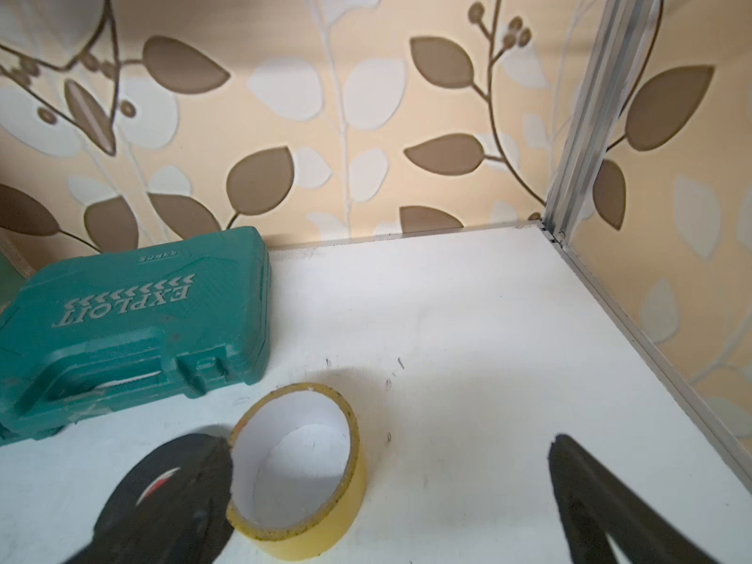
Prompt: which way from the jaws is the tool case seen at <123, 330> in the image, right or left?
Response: left

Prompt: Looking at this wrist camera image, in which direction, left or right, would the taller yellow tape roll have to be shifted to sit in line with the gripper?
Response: right

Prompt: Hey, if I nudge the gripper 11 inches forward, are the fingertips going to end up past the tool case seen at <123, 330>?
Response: Yes

